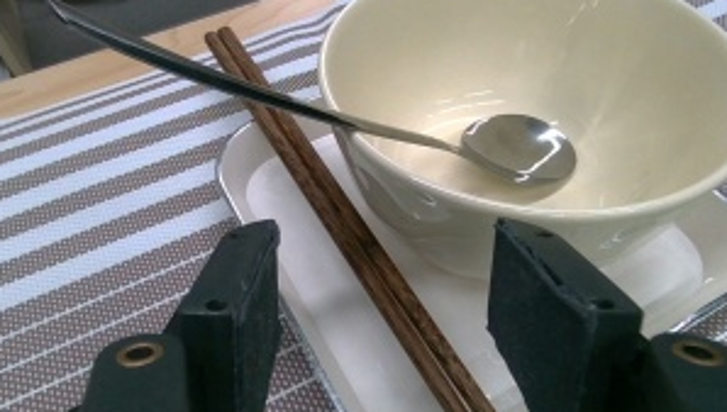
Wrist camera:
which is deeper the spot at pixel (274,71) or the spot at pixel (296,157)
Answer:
the spot at pixel (274,71)
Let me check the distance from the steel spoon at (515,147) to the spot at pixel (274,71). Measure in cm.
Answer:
13 centimeters
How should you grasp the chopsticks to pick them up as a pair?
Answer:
Pinch both together near the middle.
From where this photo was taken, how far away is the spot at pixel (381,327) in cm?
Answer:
17 centimeters
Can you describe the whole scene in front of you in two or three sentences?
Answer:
A cream bowl with a metal spoon resting in it sits on a white tray, next to a pair of dark brown wooden chopsticks. The tray is on a striped cloth or mat, with a light wooden edge visible behind it. My two dark gripper fingers are at the bottom of the view.
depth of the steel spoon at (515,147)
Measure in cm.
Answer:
21 centimeters
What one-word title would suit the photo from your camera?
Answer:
Tableware
